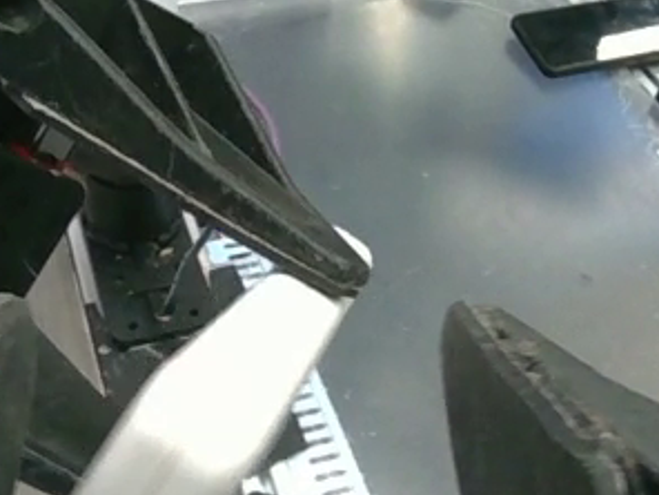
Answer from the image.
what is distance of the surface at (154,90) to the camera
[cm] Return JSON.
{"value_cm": 19.2}
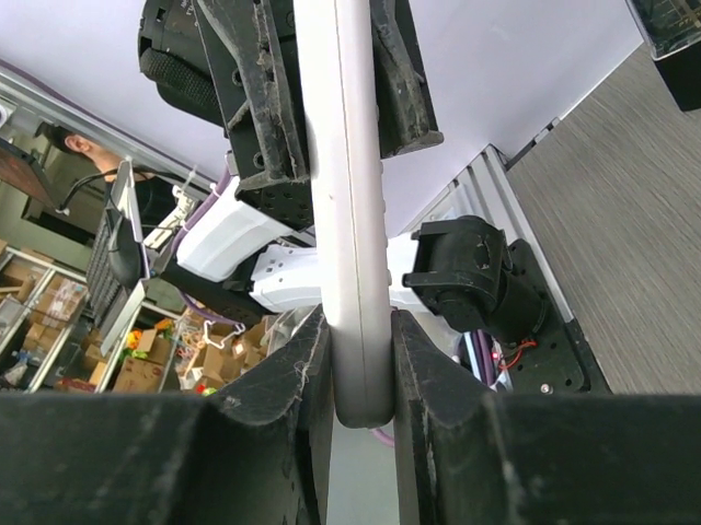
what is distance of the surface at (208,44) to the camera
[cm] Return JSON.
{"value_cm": 17.0}
